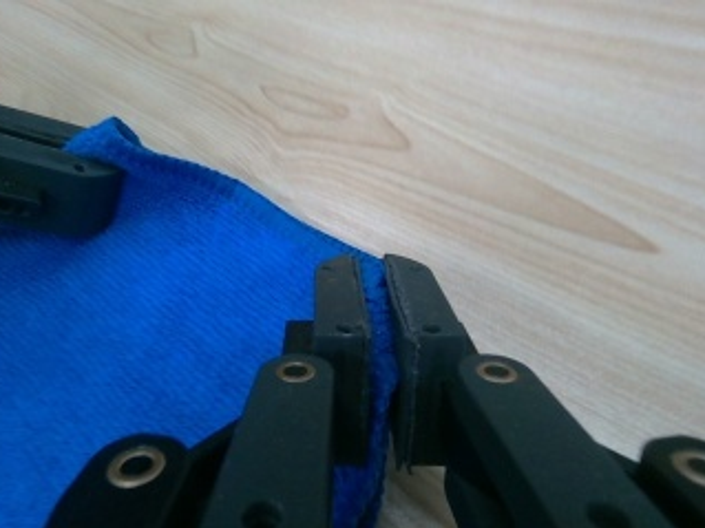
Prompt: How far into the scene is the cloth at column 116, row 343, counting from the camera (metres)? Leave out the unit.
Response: 0.108

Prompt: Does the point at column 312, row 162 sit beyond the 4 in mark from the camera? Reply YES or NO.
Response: YES

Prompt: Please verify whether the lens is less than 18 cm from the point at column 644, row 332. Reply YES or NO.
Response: YES

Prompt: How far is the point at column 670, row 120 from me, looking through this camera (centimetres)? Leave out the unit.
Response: 14.2

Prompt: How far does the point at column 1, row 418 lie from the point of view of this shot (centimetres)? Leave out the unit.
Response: 10.1

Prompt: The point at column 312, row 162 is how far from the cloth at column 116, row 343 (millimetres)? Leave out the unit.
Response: 79

